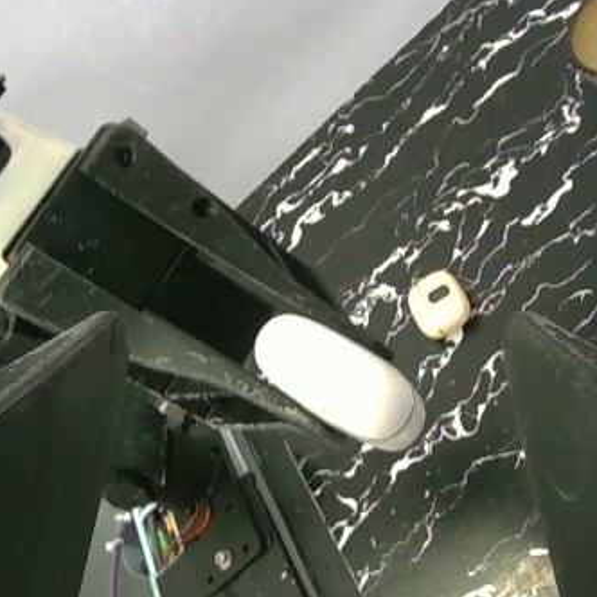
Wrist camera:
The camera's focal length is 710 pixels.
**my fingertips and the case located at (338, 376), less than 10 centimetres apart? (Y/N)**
Y

